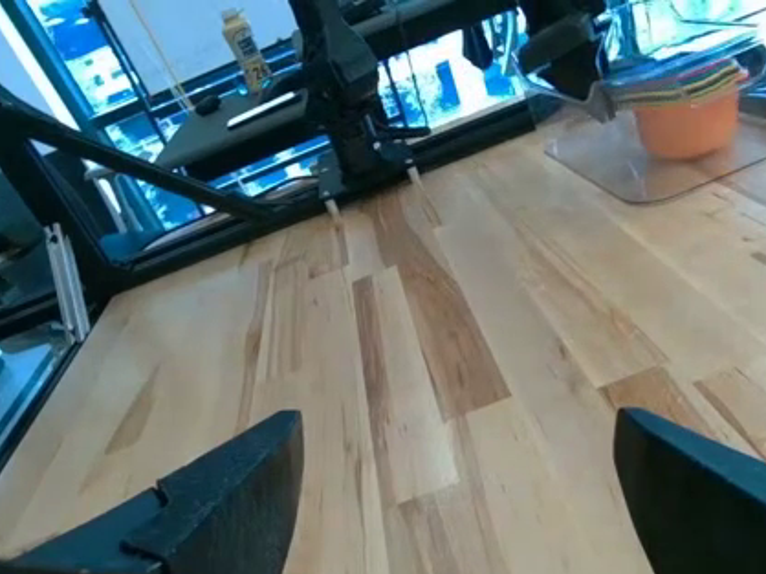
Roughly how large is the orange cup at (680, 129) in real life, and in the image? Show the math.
Real size ≈ 7.6 cm
Edge pixels: (640, 137), (738, 120)
Apparent size = √((738 − 640)² + (137 − 120)²) = 99 px
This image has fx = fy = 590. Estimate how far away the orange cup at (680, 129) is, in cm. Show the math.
Distance = focal length × real size ÷ apparent size = 590 × 7.6 ÷ 99 = 45.3 cm
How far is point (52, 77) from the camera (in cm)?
326.0
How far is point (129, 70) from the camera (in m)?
3.29
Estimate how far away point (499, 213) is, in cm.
56.7
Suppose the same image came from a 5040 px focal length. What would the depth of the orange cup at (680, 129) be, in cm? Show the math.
Distance = focal length × real size ÷ apparent size = 5040 × 7.6 ÷ 99 = 386.9 cm
